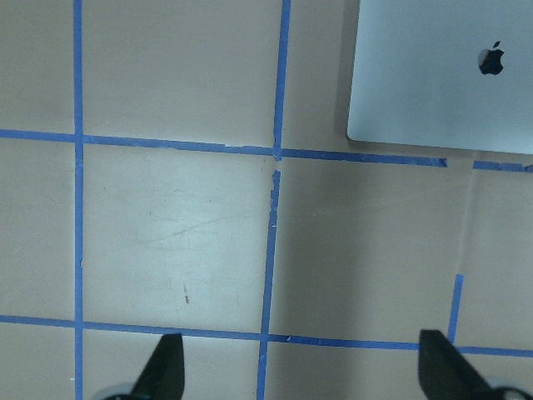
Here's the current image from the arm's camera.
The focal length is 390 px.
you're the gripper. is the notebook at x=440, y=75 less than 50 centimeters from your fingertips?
Yes.
